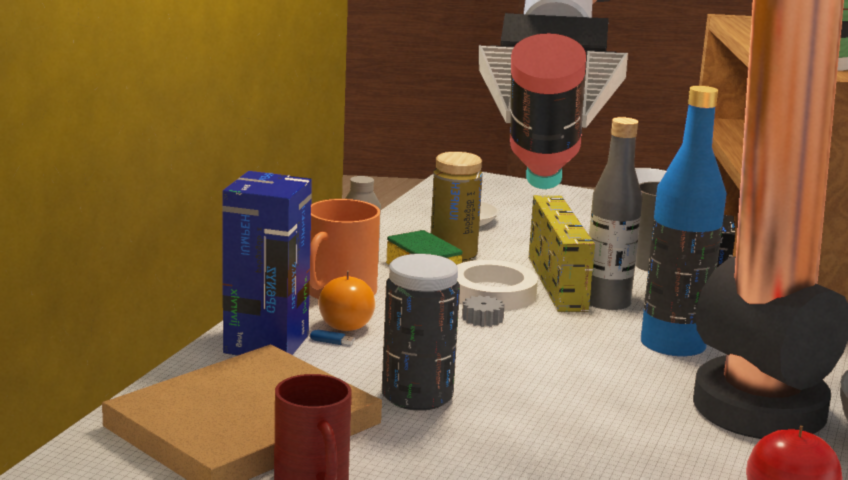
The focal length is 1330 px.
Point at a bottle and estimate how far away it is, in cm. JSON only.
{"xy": [684, 235], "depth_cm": 145.8}
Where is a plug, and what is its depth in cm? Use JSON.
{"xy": [331, 337], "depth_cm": 148.9}
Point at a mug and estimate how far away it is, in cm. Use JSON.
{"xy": [343, 242], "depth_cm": 158.0}
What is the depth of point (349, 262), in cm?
159.0
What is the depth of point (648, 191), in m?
1.77
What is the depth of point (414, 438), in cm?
129.4
